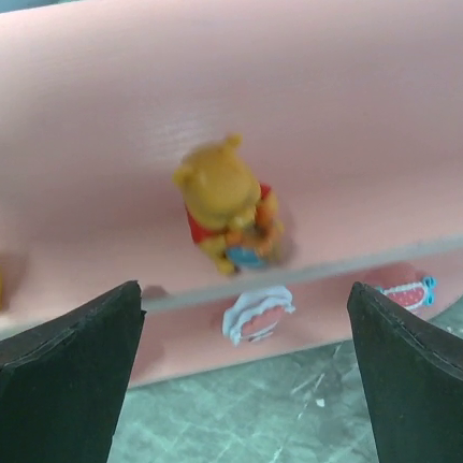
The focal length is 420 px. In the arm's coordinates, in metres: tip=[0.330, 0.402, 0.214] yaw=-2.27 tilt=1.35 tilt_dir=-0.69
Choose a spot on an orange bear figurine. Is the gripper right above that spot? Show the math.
Orange bear figurine: at (231, 207)
Going straight down, the gripper lands at: (266, 382)
Error right in the picture ≈ -0.001 m
Error up in the picture ≈ 0.014 m
Picture right, in the arm's axes = (cos(yaw), sin(yaw)) = (cos(-2.27), sin(-2.27)) = (-0.644, -0.765)
Picture up, in the arm's axes = (-sin(yaw), cos(yaw)) = (0.765, -0.644)
Move = error right · picture right + error up · picture up = -0.001 · (-0.644, -0.765) + 0.014 · (0.765, -0.644) = (0.011, -0.008) m
New position = tip + move = (0.330, 0.402) + (0.011, -0.008) = (0.341, 0.394) m
Length of the move = √(0.011² + (-0.008)²) = 0.014 m
Lined up (within 0.02 m)? 0.014 < 0.02, so yes
